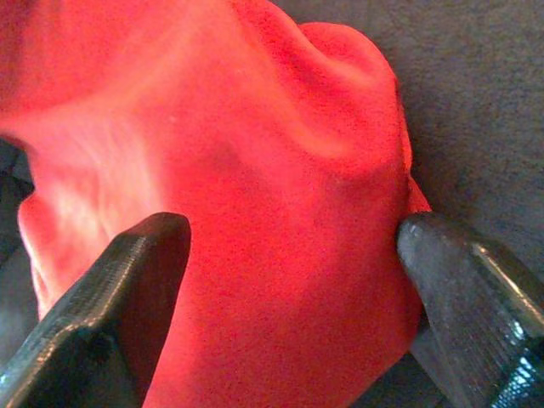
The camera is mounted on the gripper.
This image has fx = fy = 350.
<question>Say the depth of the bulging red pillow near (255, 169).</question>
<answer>10.8 centimetres</answer>
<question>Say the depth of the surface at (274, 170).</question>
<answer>10.5 centimetres</answer>
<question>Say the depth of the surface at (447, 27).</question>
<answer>9.9 centimetres</answer>
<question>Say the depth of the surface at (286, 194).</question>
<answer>10.6 centimetres</answer>
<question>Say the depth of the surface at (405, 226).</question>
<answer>9.2 centimetres</answer>
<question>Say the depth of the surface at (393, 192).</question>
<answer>9.9 centimetres</answer>
